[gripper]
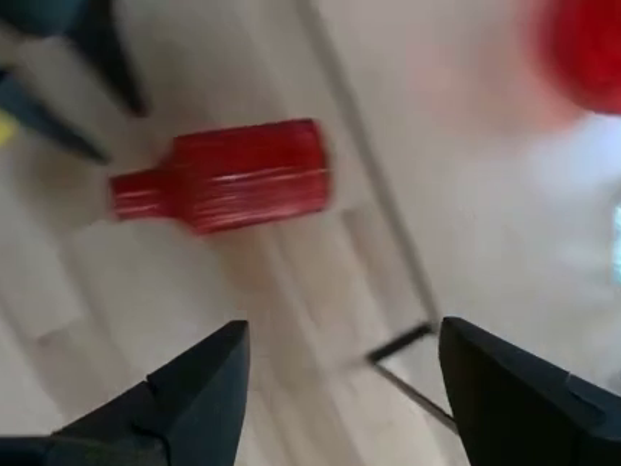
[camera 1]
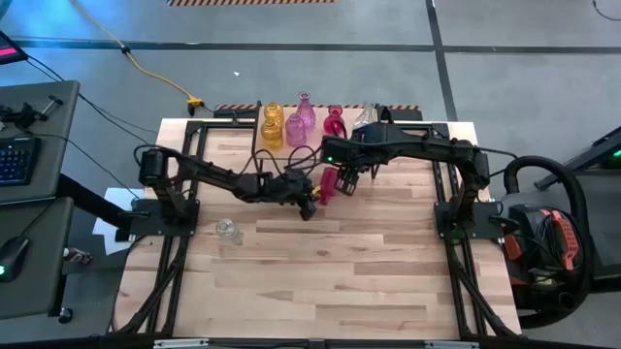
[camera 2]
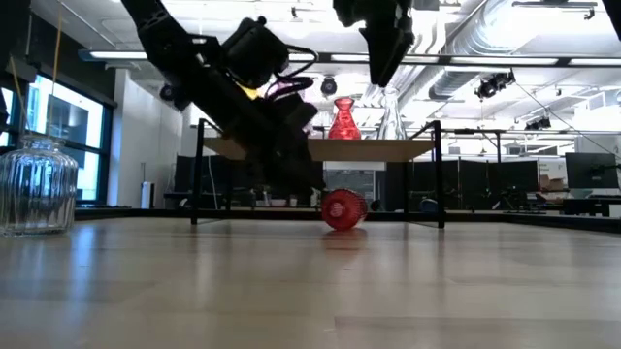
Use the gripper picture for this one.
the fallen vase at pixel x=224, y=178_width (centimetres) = 5.8
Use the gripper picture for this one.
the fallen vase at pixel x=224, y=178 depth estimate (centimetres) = 25.9
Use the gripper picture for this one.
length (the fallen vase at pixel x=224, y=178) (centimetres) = 12.5
